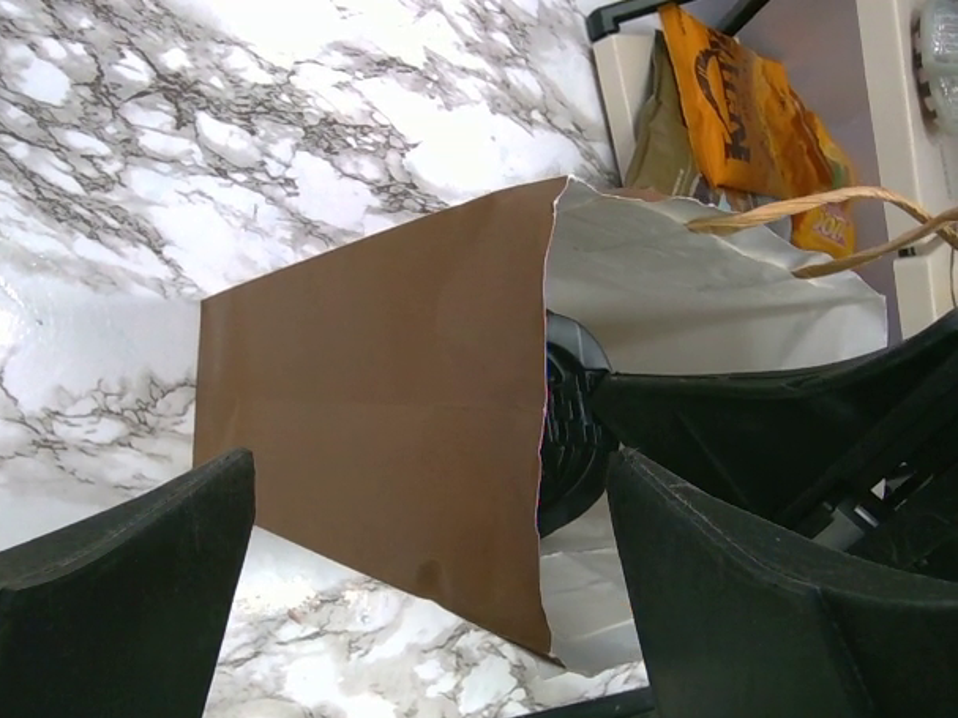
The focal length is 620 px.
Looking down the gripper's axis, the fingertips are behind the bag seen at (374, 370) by 47 millimetres.
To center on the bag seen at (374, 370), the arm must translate left.
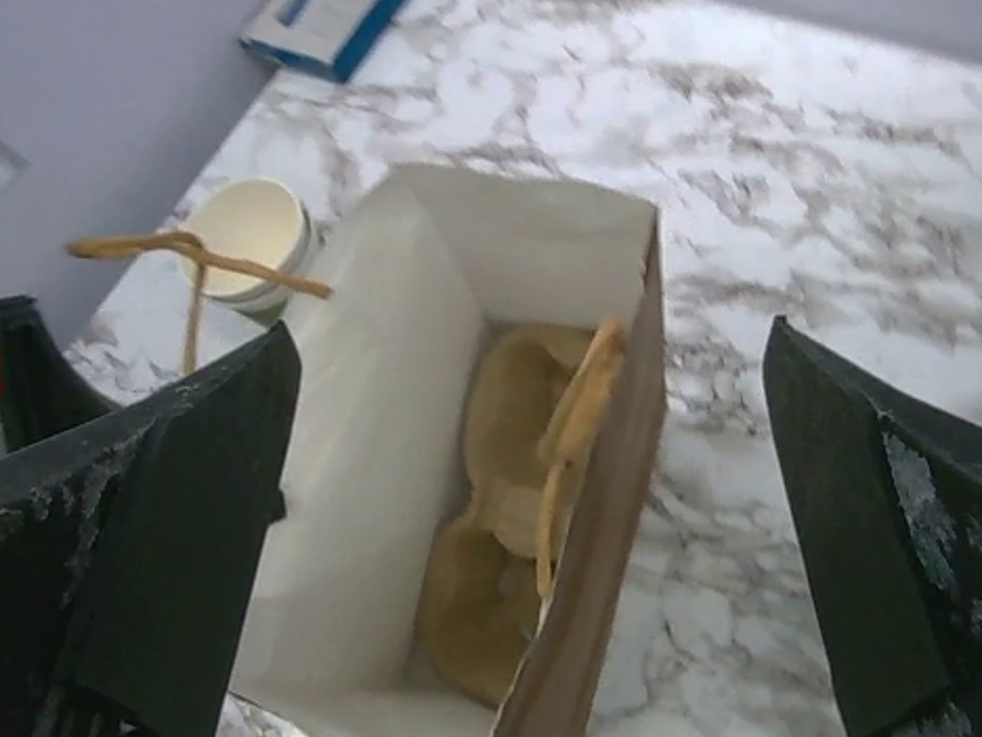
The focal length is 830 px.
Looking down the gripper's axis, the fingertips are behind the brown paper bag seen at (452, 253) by 182 millimetres.
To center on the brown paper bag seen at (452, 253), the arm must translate left.
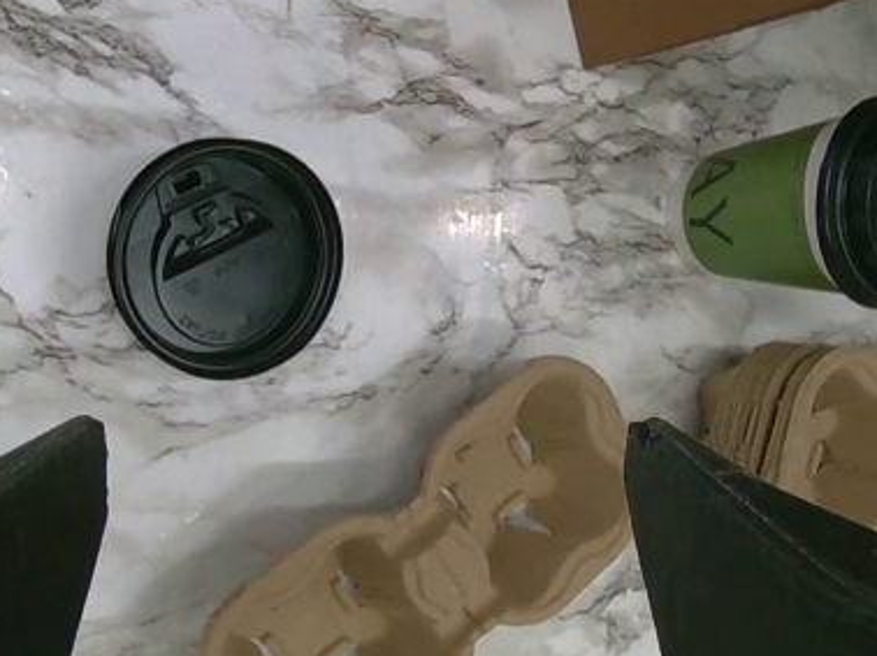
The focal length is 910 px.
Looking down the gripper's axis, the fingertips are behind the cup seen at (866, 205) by 186 millimetres.
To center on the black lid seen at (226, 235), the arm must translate left.
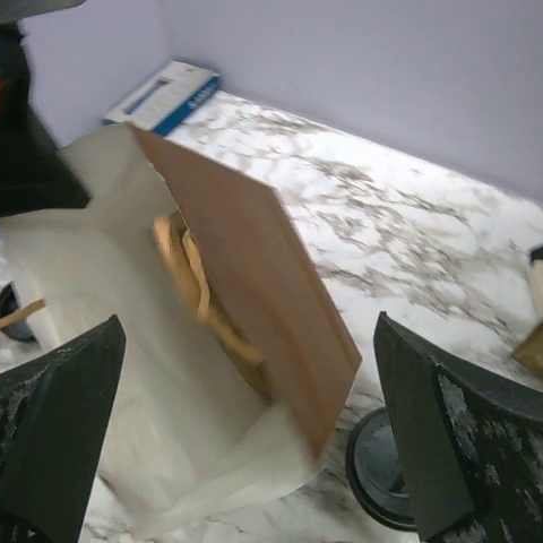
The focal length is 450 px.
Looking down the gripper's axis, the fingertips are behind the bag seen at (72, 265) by 107 millimetres.
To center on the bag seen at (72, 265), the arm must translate left.
